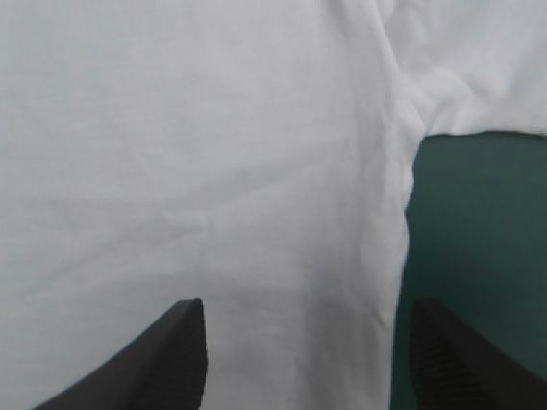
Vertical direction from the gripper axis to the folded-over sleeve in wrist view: Up.
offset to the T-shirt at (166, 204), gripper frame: Left 47 mm / up 17 mm / forward 51 mm.
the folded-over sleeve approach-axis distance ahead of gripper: 57 mm.
